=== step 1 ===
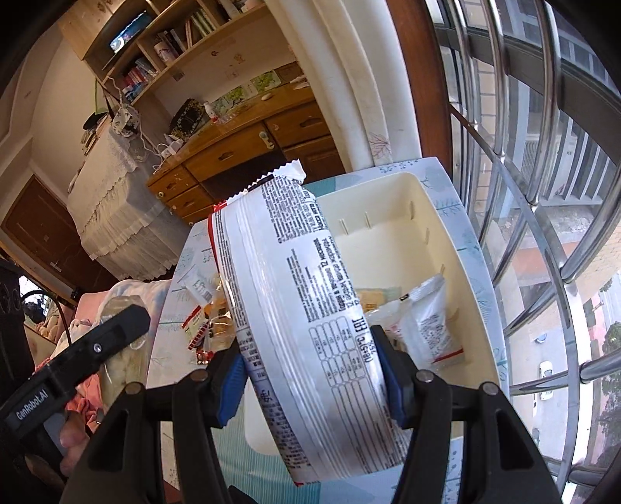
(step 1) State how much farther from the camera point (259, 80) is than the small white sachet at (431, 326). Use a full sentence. Relative to the small white sachet at (431, 326), point (259, 80) is further back by 825 mm.
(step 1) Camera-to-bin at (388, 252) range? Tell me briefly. The depth of the bin at (388, 252) is 345 mm.
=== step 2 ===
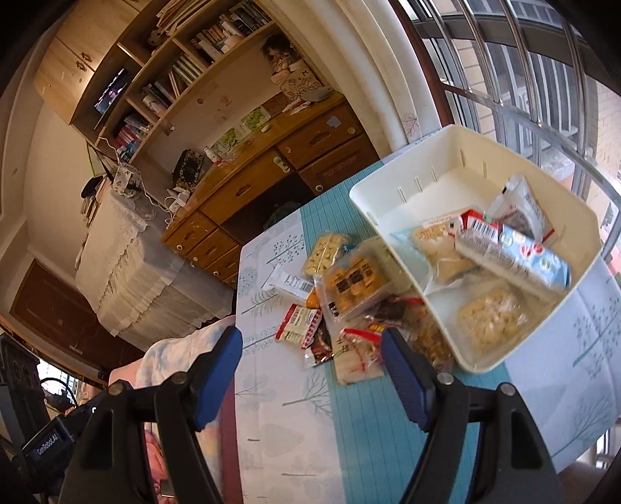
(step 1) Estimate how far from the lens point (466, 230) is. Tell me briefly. The camera's distance to point (466, 230) comes out to 306 mm.
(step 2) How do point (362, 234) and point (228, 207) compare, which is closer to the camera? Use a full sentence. Between point (362, 234) and point (228, 207), the lens is nearest to point (362, 234).
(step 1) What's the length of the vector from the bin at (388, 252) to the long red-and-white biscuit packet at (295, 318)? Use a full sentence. The vector from the bin at (388, 252) to the long red-and-white biscuit packet at (295, 318) has a length of 285 mm.
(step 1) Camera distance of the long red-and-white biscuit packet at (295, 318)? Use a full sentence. Relative to the camera, the long red-and-white biscuit packet at (295, 318) sits at a depth of 92 mm.
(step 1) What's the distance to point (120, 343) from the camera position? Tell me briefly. Point (120, 343) lies at roughly 96 mm from the camera.
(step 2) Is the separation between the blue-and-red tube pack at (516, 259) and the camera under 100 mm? no
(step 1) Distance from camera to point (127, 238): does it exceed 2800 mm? no
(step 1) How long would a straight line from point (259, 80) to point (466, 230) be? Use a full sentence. The vector from point (259, 80) to point (466, 230) has a length of 1372 mm.
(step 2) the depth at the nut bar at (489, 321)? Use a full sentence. The z-distance from the camera to the nut bar at (489, 321) is 205 mm.
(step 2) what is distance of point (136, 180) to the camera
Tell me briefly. The camera is separated from point (136, 180) by 1060 mm.
